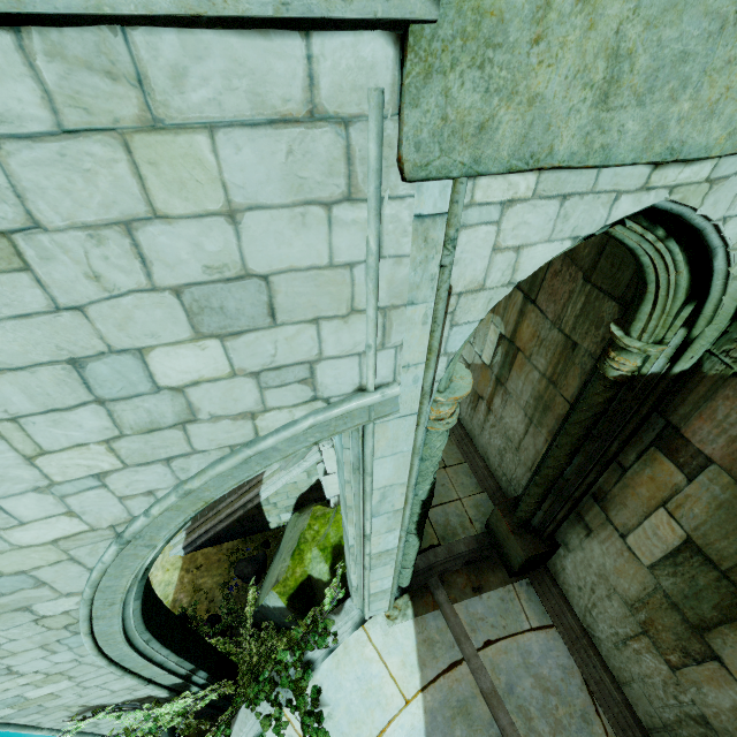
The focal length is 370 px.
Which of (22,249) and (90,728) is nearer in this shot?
(22,249)

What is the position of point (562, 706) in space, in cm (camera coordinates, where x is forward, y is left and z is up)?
(559, -294, -513)

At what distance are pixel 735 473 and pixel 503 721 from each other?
4.85 metres

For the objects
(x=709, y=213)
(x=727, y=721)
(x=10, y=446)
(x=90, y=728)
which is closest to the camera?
(x=10, y=446)

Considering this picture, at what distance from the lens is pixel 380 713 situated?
5520 mm

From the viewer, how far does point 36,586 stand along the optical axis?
2914 millimetres

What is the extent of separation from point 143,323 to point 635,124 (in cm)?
252

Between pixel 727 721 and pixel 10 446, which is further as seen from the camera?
pixel 727 721

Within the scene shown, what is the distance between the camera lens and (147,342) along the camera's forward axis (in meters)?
1.82

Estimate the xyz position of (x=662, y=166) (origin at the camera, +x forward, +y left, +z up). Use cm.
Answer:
(200, -160, 110)

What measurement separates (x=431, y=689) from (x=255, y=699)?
2662 millimetres

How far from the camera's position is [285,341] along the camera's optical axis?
6.70ft

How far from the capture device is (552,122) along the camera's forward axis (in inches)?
64.6

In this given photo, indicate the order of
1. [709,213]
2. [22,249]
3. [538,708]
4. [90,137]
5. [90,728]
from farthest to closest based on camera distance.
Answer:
[90,728] > [538,708] > [709,213] > [22,249] > [90,137]

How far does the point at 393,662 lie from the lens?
5.96 metres

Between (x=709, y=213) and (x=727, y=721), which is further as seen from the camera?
(x=727, y=721)

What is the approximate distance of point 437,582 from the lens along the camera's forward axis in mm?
6797

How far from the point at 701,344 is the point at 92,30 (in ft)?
15.2

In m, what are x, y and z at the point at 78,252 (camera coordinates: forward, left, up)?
(1.47, 1.16, 0.46)

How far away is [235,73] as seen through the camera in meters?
1.25

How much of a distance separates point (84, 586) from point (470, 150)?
4267 millimetres

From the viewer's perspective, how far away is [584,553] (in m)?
5.80

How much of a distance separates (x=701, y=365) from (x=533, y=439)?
315cm
